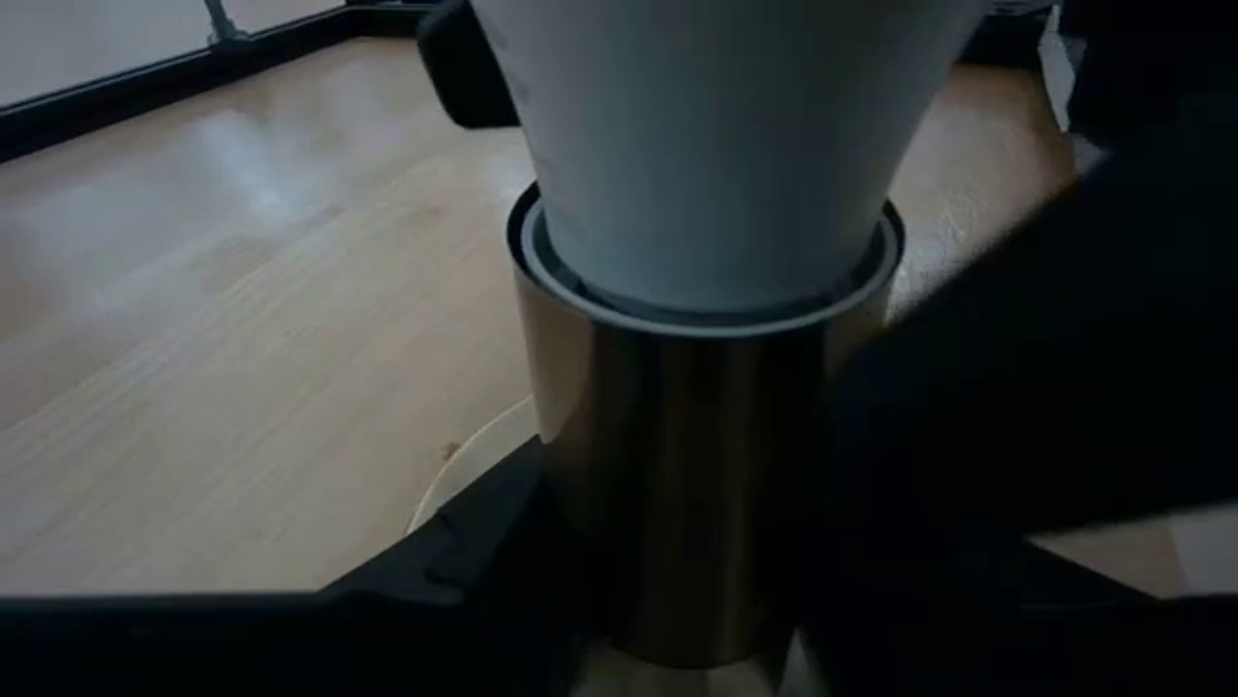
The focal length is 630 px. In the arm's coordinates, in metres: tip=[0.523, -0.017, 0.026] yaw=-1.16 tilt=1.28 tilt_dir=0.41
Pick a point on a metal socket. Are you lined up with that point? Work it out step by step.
Metal socket: at (677, 506)
Where the gripper would land if it went straight down: (675, 563)
Offset right in the picture ≈ -0.003 m
Offset up in the picture ≈ -0.028 m, ignoring height (the point only appears above the landing spot because of the viewpoint)
Picture right, in the arm's axes = (cos(yaw), sin(yaw)) = (cos(-1.16), sin(-1.16)) = (0.399, -0.917)
Picture up, in the arm's axes = (-sin(yaw), cos(yaw)) = (0.917, 0.399)
Move = offset right × picture right + offset up × picture up = -0.003 × (0.399, -0.917) + (-0.028) × (0.917, 0.399) = (-0.027, -0.008) m
New position = tip + move = (0.523, -0.017) + (-0.027, -0.008) = (0.496, -0.025) m
Length of the move = √((-0.027)² + (-0.008)²) = 0.028 m
Lined up (within 0.02 m)? 0.028 ≥ 0.02, so no
